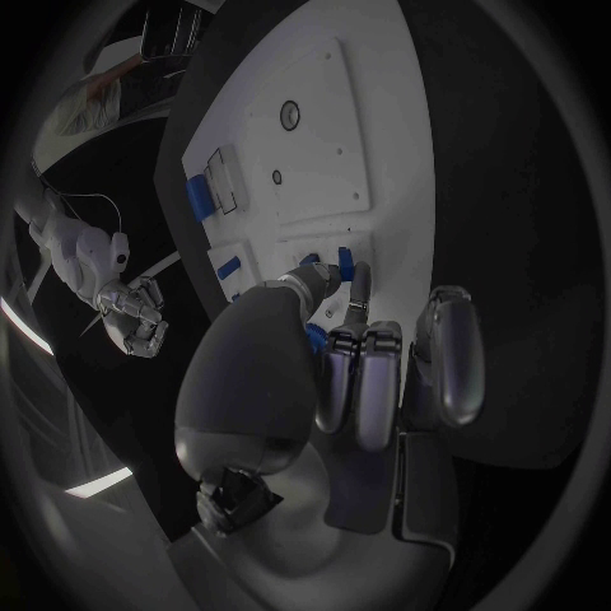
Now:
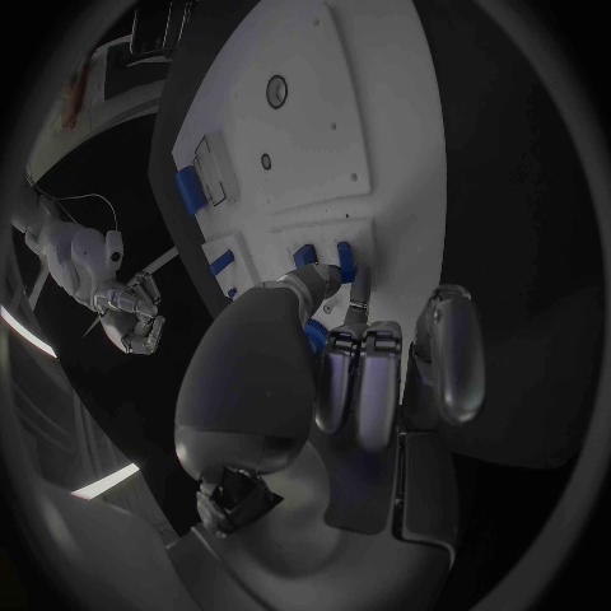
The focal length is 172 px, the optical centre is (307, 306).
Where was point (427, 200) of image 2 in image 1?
[419, 216]
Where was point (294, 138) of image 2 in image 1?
[304, 158]
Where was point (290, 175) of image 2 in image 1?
[299, 190]
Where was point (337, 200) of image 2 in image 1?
[341, 215]
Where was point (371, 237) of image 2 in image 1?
[370, 248]
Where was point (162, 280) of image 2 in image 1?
[164, 285]
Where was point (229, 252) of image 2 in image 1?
[236, 259]
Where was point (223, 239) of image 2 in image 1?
[230, 246]
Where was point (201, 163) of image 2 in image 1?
[213, 173]
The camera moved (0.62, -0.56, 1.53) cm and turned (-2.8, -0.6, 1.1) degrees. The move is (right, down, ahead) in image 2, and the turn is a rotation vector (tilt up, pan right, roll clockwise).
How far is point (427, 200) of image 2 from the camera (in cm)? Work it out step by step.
Match in image 1: (419, 216)
Lens distortion: too large to triangulate
Depth by eye ≈ 8.8 cm
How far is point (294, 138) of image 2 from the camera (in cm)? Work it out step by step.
Match in image 1: (304, 158)
Lens distortion: too large to triangulate
Depth by eye ≈ 10.6 cm
